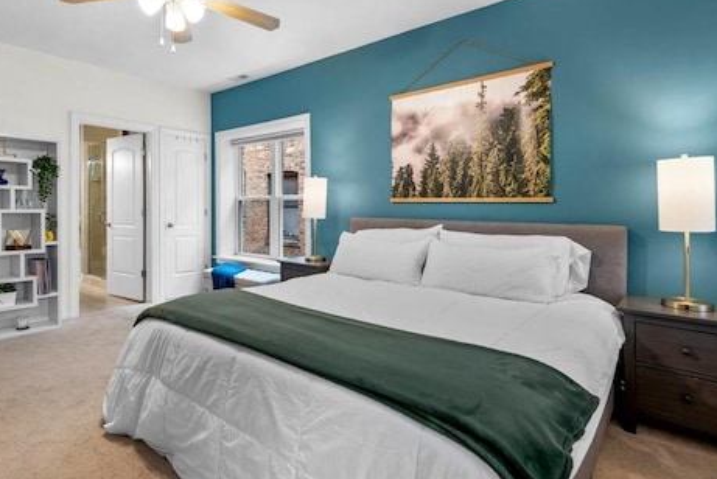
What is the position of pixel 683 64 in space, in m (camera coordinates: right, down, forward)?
(1.79, -0.99, 2.61)

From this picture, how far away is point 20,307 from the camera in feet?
12.0

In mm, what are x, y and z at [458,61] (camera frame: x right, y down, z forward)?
(748, -1378, 3404)

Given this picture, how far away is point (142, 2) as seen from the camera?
2174 mm

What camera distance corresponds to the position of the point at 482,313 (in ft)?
7.42

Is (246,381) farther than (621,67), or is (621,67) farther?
(621,67)

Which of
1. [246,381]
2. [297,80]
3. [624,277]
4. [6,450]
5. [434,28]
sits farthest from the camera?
[297,80]

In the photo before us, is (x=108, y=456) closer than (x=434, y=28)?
Yes

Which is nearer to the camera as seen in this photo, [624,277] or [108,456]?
[108,456]

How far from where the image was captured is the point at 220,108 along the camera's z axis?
5.28m

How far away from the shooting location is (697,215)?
2303 millimetres

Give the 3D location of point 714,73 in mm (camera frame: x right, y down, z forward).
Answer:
(1897, -902, 2537)

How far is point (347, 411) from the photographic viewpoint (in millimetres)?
1353

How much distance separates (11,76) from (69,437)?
133 inches

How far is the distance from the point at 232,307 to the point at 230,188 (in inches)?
142

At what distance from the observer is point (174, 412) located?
1.86m

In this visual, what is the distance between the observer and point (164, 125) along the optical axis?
192 inches

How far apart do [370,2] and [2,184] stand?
3447 mm

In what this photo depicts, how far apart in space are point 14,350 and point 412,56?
4013mm

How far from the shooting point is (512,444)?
1.14m

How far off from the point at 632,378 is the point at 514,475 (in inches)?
65.1

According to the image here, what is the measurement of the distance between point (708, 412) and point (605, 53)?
2025mm

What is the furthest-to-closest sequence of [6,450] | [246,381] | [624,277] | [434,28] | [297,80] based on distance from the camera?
1. [297,80]
2. [434,28]
3. [624,277]
4. [6,450]
5. [246,381]
